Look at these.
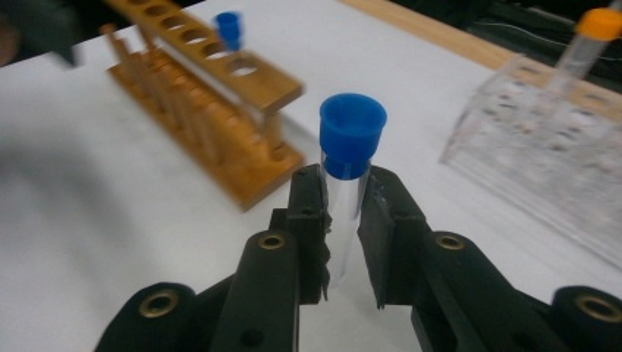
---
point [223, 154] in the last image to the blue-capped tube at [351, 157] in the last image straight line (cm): 21.4
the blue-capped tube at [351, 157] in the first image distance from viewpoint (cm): 6.7
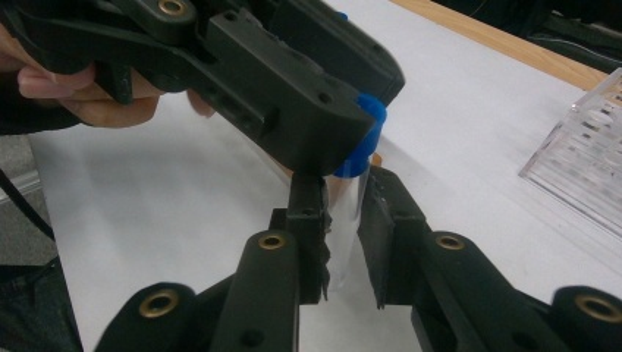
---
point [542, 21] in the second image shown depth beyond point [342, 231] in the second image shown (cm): 152.9
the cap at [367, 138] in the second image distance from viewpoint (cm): 8.3
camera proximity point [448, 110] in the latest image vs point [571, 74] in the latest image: point [448, 110] in the latest image
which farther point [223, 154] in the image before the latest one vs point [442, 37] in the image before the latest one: point [442, 37] in the image before the latest one
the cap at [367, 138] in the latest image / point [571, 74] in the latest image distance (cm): 46.8
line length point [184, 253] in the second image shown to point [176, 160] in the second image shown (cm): 9.5
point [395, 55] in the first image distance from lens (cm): 39.1
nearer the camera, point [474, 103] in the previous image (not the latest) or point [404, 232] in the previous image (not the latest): point [404, 232] in the previous image (not the latest)
